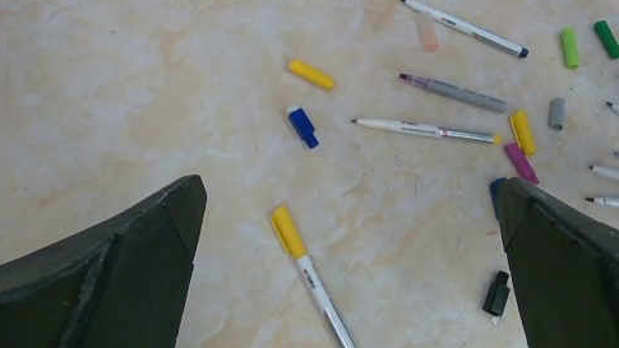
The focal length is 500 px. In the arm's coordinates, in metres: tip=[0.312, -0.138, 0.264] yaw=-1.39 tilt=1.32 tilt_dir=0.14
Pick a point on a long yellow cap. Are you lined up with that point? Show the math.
Long yellow cap: pixel (287, 233)
Spot straight below the gripper: (309, 295)
Error right in the image ≈ -0.018 m
Error up in the image ≈ 0.043 m
Image right, in the arm's axes = (cos(yaw), sin(yaw)) = (cos(-1.39), sin(-1.39)) = (0.180, -0.984)
Image up, in the arm's axes = (-sin(yaw), cos(yaw)) = (0.984, 0.180)
Move = error right × image right + error up × image up = -0.018 × (0.180, -0.984) + 0.043 × (0.984, 0.180) = (0.039, 0.025) m
New position = tip + move = (0.312, -0.138) + (0.039, 0.025) = (0.351, -0.113) m
Distance to move = √(0.039² + 0.025²) = 0.046 m
Lined up (within 0.02 m)? 0.046 ≥ 0.02, so no
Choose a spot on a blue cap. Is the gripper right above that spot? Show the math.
Blue cap: pixel (305, 129)
Spot straight below the gripper: (309, 295)
Error right in the image ≈ -0.008 m
Error up in the image ≈ 0.128 m
Image right, in the arm's axes = (cos(yaw), sin(yaw)) = (cos(-1.39), sin(-1.39)) = (0.180, -0.984)
Image up, in the arm's axes = (-sin(yaw), cos(yaw)) = (0.984, 0.180)
Move = error right × image right + error up × image up = -0.008 × (0.180, -0.984) + 0.128 × (0.984, 0.180) = (0.125, 0.031) m
New position = tip + move = (0.312, -0.138) + (0.125, 0.031) = (0.437, -0.107) m
Distance to move = √(0.125² + 0.031²) = 0.129 m
Lined up (within 0.02 m)? 0.129 ≥ 0.02, so no
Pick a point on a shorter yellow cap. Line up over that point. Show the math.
Shorter yellow cap: pixel (299, 68)
Spot straight below the gripper: (309, 295)
Error right in the image ≈ -0.016 m
Error up in the image ≈ 0.185 m
Image right, in the arm's axes = (cos(yaw), sin(yaw)) = (cos(-1.39), sin(-1.39)) = (0.180, -0.984)
Image up, in the arm's axes = (-sin(yaw), cos(yaw)) = (0.984, 0.180)
Move = error right × image right + error up × image up = -0.016 × (0.180, -0.984) + 0.185 × (0.984, 0.180) = (0.179, 0.049) m
New position = tip + move = (0.312, -0.138) + (0.179, 0.049) = (0.491, -0.089) m
Distance to move = √(0.179² + 0.049²) = 0.186 m
Lined up before the move (within 0.02 m)? 0.186 ≥ 0.02, so no
